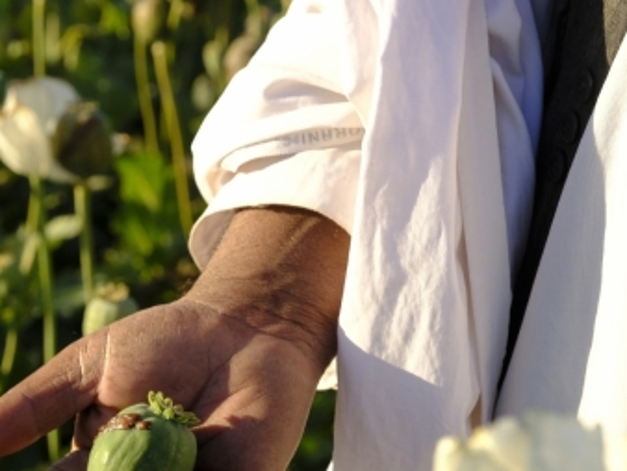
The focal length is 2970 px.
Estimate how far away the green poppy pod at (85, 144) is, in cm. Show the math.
Edges: (83, 101), (83, 178)
Physical size ≈ 3.6 cm
Size in the image = 178 - 101 = 77 px
Distance = focal length · physical size / size in the image = 2970 · 3.6 / 77 = 138.9 cm
